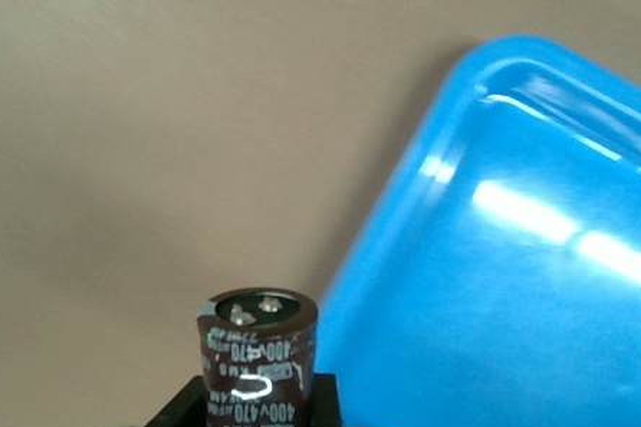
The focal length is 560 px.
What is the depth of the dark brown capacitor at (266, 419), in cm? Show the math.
True span ≈ 2.4 cm
Edge pixels: (207, 419), (308, 419)
Span in the image = 308 - 207 = 101 px
Depth = focal length · true span / span in the image = 560 · 2.4 / 101 = 13.3 cm
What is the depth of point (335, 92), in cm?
29.7
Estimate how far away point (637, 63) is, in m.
0.29
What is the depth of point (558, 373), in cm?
29.7
